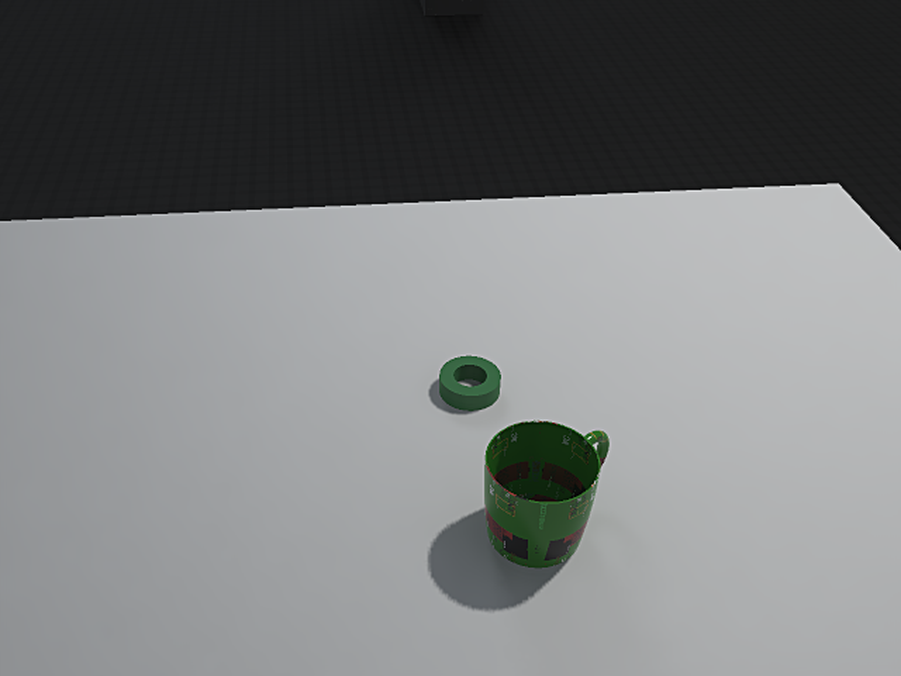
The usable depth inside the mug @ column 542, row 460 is 7.9 cm.
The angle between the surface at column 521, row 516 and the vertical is 2 deg.
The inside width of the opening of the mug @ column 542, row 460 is 8.6 cm.
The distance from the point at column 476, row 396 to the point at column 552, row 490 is 12.6 cm.
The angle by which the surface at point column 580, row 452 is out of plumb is 1 deg.
